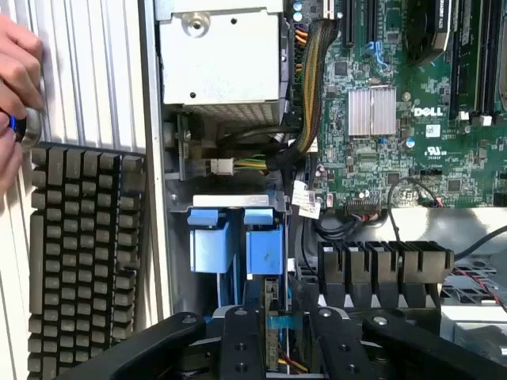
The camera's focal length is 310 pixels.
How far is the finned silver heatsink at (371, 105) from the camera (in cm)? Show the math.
True size: about 4.6 cm
Opposite edges: (371, 86), (371, 135)
Size in the image = 135 - 86 = 49 px
Depth = focal length * true size / size in the image = 310 * 4.6 / 49 = 29.1 cm
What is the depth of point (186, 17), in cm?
16.2
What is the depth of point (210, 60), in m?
0.165
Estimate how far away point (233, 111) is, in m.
0.197
